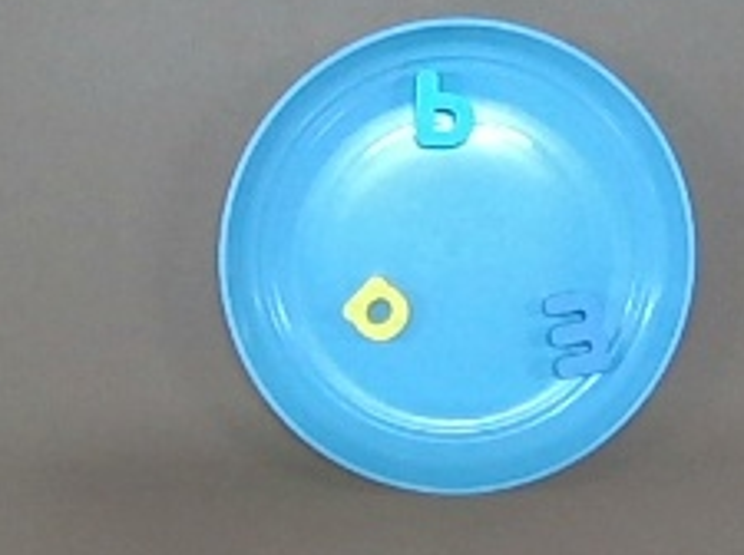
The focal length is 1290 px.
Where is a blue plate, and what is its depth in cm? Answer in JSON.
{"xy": [454, 246], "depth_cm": 54.7}
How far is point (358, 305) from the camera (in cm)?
54.7
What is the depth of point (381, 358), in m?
0.553
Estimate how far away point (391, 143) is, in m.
0.538
